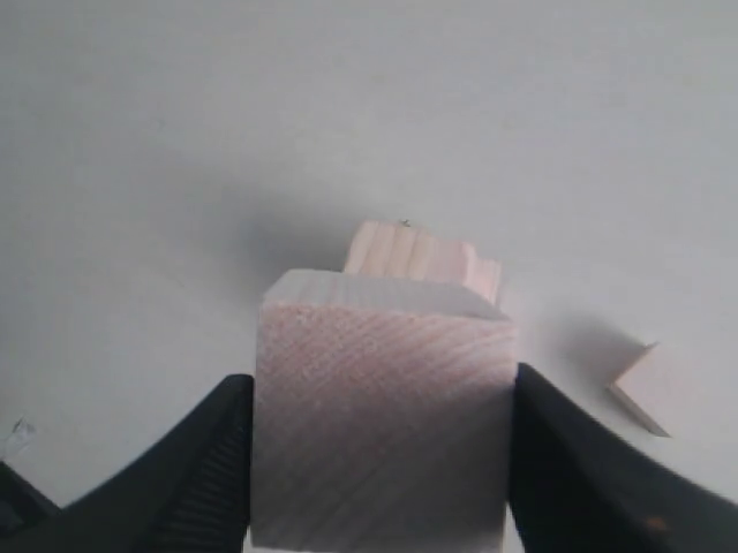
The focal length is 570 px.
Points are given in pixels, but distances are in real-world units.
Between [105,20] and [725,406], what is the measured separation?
63.0 centimetres

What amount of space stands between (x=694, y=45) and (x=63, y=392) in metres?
0.56

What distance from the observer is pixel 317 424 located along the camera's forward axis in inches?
3.66

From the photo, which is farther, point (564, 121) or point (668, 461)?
point (564, 121)

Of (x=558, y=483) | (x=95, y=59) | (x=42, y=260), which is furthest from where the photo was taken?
(x=95, y=59)

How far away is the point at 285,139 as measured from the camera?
48.8 centimetres

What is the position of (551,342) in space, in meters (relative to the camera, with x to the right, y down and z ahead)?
(0.125, 0.061, 0.388)

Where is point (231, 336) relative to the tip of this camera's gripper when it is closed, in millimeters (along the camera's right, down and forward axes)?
(-108, 32, 327)

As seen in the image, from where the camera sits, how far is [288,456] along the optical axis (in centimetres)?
8.4

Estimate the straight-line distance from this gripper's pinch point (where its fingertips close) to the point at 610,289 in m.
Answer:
0.31

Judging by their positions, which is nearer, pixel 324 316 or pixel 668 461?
pixel 324 316

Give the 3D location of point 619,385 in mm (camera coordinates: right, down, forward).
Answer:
(148, 77, 336)

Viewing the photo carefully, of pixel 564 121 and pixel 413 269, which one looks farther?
pixel 564 121

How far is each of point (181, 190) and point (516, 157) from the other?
11.16 inches

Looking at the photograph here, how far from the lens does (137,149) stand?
52.3 centimetres

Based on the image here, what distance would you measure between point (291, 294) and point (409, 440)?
0.117 ft

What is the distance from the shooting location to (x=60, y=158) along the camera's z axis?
54.2 centimetres

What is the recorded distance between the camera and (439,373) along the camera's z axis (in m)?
0.10

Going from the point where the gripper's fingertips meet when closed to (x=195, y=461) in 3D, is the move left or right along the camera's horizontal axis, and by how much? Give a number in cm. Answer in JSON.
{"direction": "left", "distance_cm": 2.7}

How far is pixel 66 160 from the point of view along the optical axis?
1.769 ft

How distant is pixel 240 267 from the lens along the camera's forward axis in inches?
18.21

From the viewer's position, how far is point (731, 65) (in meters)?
0.41

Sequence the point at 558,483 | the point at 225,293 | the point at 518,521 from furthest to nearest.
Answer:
the point at 225,293 → the point at 558,483 → the point at 518,521

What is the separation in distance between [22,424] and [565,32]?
0.54 m

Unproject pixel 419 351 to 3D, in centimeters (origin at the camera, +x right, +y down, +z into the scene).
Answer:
(1.0, 1.8, 10.5)

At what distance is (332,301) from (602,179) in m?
0.36

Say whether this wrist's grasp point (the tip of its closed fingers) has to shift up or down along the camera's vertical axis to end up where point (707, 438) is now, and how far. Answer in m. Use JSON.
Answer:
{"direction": "down", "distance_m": 0.079}
